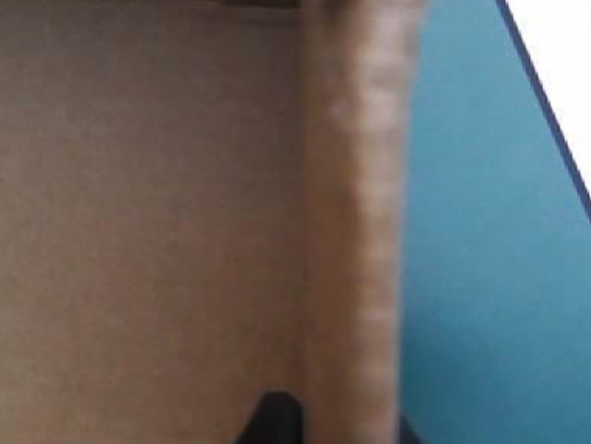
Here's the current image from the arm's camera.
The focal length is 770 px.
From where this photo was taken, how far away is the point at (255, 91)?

6.2 inches.

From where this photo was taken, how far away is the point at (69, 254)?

6.4 inches.

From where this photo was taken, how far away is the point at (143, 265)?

6.4 inches.

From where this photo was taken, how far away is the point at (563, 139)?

7.7 inches.

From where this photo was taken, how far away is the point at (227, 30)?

6.1 inches.

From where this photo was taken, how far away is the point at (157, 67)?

6.2 inches.

